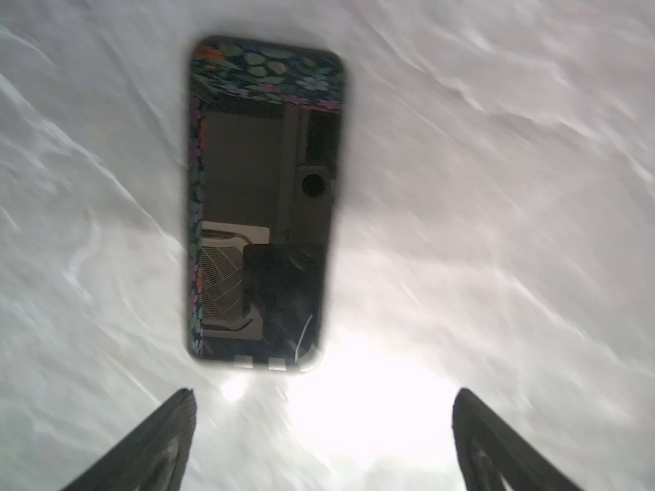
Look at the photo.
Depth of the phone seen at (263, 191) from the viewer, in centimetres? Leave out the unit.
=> 14.3
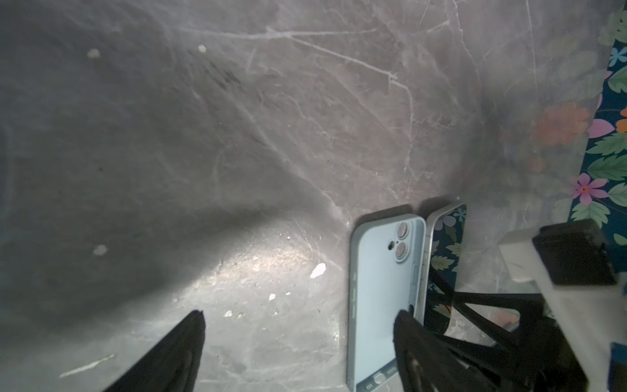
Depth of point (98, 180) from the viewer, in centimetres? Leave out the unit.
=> 9.1
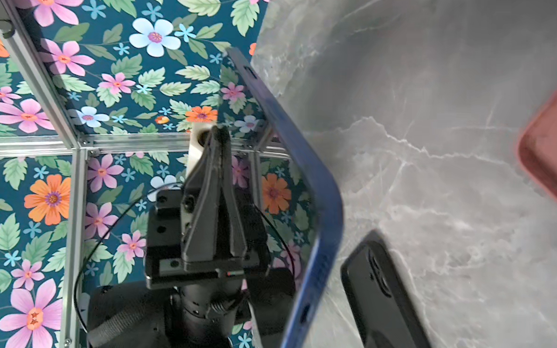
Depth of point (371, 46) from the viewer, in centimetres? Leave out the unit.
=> 26.7
